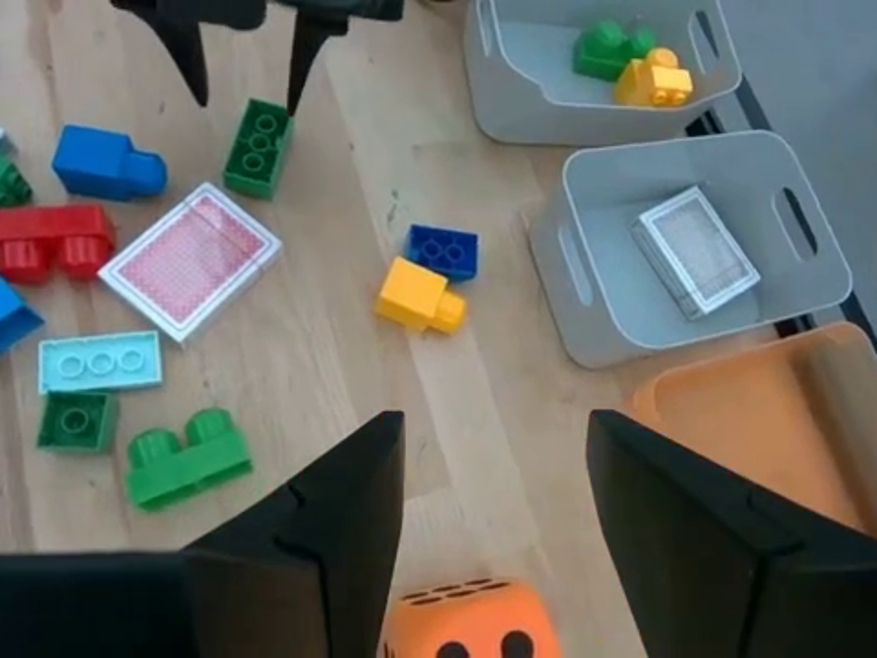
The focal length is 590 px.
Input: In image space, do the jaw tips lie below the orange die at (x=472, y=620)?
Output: No.
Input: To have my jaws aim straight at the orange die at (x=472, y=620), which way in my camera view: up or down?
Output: Should be down.
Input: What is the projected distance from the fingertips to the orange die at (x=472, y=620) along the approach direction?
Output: I'd say 0.119 m.
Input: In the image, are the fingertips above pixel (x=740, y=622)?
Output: Yes.
